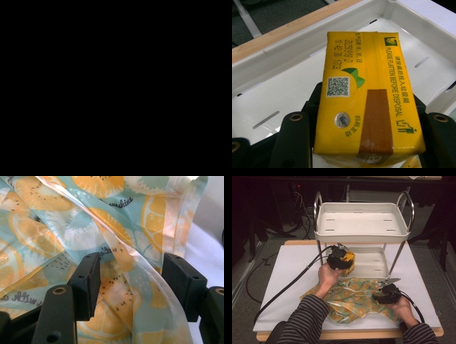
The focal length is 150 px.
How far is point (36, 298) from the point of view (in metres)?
0.092

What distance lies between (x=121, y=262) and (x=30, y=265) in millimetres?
56

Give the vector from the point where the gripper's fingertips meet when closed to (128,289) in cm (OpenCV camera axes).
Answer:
(-0.4, 1.1, -2.2)

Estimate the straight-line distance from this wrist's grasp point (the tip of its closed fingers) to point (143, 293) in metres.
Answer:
0.032

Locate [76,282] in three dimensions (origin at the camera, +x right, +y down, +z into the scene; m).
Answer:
(-0.015, 0.010, 0.066)

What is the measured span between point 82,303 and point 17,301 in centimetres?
5.0

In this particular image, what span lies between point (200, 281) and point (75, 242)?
71mm

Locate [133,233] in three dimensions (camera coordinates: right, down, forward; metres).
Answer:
(0.014, -0.017, 0.098)

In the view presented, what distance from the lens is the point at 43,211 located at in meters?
0.104

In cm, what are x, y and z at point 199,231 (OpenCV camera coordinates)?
(7.0, -2.3, 11.8)

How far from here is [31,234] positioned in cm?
10.0

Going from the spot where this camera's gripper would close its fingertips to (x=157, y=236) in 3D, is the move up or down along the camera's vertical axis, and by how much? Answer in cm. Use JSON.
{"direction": "up", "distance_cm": 2.1}

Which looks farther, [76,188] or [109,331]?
[76,188]

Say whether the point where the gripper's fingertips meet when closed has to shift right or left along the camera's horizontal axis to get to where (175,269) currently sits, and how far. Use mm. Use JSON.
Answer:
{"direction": "right", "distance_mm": 19}

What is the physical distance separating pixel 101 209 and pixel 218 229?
0.094 metres

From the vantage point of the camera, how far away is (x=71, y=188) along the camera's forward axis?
0.347 ft

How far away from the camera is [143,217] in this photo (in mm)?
101

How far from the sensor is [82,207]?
101 mm

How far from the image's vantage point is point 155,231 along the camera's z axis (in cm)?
9.2

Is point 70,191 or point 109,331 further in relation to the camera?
point 70,191

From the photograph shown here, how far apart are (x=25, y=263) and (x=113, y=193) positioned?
7.2 cm

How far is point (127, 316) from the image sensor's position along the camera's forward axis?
0.085 m

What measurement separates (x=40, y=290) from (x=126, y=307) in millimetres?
53

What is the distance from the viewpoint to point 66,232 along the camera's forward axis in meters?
0.097
